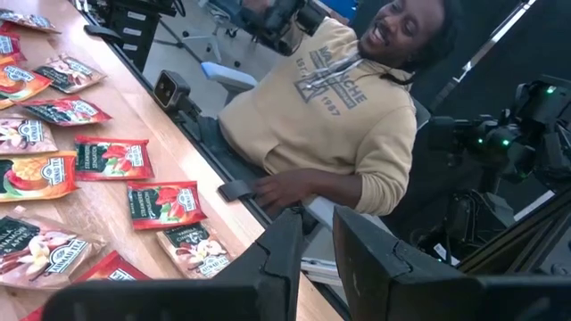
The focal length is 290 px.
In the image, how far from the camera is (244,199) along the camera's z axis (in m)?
0.382

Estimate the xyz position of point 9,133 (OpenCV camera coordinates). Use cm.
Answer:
(-26.6, -2.9, 27.3)

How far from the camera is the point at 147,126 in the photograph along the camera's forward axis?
39.7 cm

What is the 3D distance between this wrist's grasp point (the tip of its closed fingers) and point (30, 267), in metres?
0.218

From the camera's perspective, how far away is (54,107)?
12.71 inches

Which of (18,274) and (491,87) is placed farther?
(491,87)

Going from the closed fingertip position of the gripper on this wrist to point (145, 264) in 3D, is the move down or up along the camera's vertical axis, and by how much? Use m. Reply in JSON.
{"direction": "down", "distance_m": 0.070}

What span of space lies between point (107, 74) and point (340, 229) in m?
0.481

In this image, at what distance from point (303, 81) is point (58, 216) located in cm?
44.4

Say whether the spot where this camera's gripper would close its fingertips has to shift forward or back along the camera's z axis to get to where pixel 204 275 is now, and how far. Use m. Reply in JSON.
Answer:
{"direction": "forward", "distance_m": 0.154}

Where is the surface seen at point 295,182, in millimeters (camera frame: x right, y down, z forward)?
(13, 30, 461)

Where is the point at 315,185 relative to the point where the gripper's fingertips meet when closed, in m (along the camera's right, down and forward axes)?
(0.035, 0.016, 0.360)

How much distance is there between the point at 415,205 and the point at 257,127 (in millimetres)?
989

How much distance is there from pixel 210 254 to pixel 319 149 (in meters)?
0.330

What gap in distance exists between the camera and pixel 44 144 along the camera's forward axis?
0.927ft

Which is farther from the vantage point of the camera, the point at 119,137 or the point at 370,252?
the point at 119,137

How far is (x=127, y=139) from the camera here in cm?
35.8

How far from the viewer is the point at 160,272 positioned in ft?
0.830

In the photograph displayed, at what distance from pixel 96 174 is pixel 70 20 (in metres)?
0.377

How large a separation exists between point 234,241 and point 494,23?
4.248 feet

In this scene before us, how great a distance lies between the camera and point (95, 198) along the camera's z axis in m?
0.275

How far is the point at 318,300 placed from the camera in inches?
12.52

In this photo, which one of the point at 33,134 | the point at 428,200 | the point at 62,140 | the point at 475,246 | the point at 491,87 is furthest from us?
the point at 428,200

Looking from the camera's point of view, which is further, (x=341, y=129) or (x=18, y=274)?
(x=341, y=129)

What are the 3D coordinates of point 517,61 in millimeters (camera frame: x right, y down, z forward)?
(840, -375, 1047)

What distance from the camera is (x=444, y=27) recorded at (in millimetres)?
523

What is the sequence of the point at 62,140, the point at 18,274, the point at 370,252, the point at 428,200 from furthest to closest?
the point at 428,200
the point at 62,140
the point at 18,274
the point at 370,252
